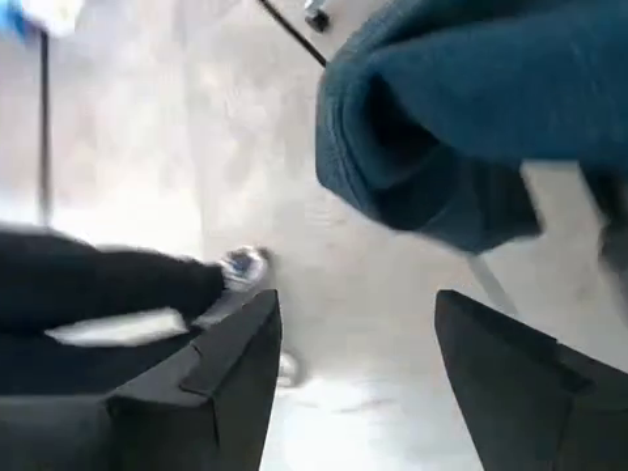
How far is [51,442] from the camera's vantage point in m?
0.036

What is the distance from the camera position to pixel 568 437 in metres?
0.058

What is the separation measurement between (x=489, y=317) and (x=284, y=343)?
3.111ft

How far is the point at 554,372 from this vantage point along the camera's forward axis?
63mm

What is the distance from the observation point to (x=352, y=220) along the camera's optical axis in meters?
0.937

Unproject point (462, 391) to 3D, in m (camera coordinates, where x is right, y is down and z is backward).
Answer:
(0.032, 0.033, -0.090)

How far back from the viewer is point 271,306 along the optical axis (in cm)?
9.2

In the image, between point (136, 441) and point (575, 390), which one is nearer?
point (136, 441)

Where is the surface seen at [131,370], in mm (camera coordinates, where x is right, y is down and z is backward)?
(-248, 184, -581)

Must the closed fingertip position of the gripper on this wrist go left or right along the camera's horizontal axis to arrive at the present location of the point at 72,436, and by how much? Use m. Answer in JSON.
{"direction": "left", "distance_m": 0.033}

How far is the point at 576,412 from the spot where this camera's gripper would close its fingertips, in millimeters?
58

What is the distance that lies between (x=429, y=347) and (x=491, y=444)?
0.776 metres

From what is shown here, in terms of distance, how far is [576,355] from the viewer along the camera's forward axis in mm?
69

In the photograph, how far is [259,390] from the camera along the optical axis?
0.080 m

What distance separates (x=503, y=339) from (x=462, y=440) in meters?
0.804

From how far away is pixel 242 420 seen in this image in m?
0.071

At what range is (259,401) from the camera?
0.265 ft

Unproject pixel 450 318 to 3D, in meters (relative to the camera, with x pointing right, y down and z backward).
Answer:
(0.031, 0.019, -0.095)

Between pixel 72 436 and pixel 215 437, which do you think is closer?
pixel 72 436

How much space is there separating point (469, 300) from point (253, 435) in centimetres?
5.4

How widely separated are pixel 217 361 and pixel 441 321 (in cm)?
5.8

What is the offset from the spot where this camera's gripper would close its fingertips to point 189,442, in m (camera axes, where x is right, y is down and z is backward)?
(-0.028, 0.005, 0.060)

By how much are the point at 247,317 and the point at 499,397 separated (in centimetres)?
5.0

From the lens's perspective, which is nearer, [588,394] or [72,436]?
[72,436]
